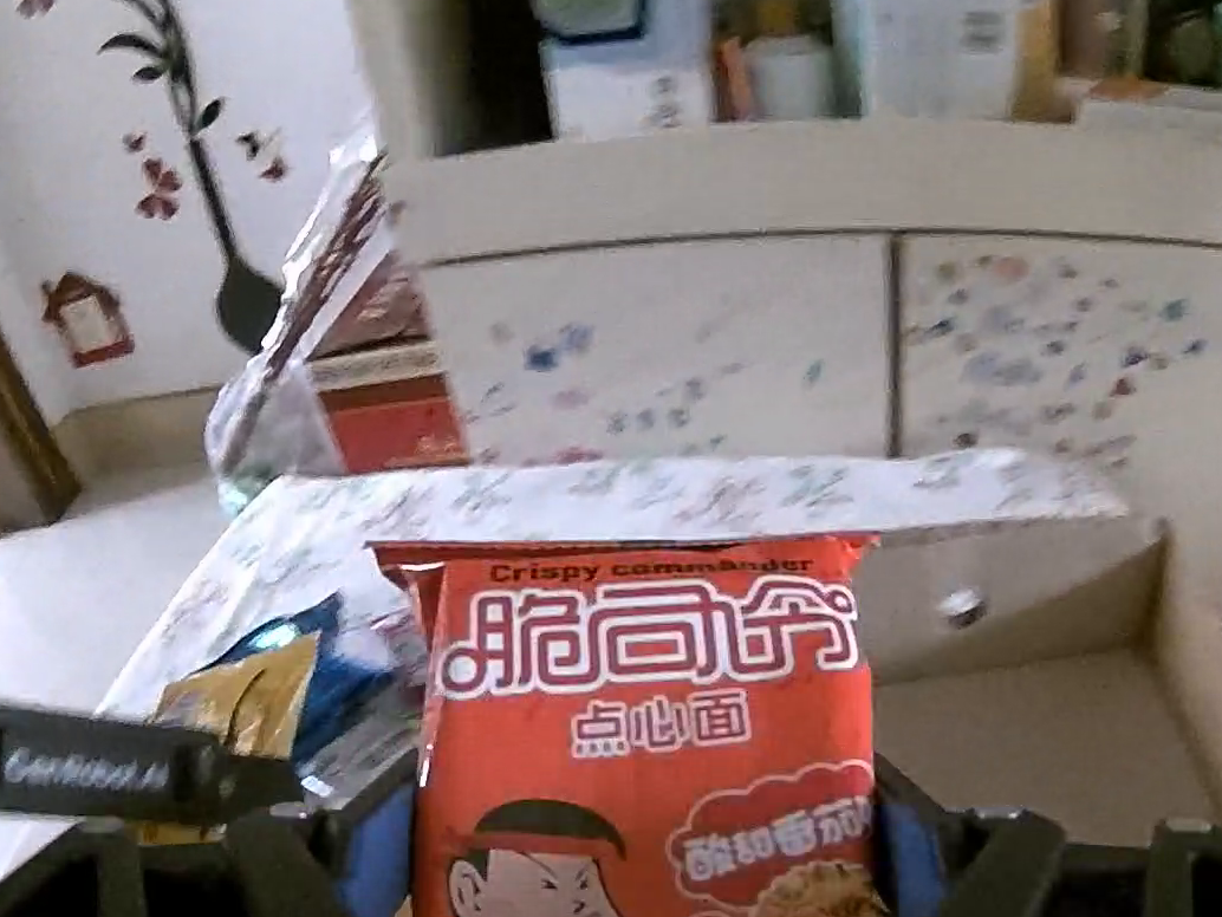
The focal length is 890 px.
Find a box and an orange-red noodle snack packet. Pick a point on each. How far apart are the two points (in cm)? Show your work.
Box: at (1187, 711), depth ≈ 31.9 cm
Orange-red noodle snack packet: at (643, 782), depth ≈ 11.3 cm
Difference in the image plane ≈ 23.3 cm
Depth difference = 31.9 - 11.3 = 20.6 cm
Straight-line distance = sqrt(difference in the image plane^2 + depth difference^2) = sqrt(23.3^2 + 20.6^2) = 31.1 cm
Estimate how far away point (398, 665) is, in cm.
42.5
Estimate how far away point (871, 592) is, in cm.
34.3
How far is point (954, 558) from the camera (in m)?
0.337
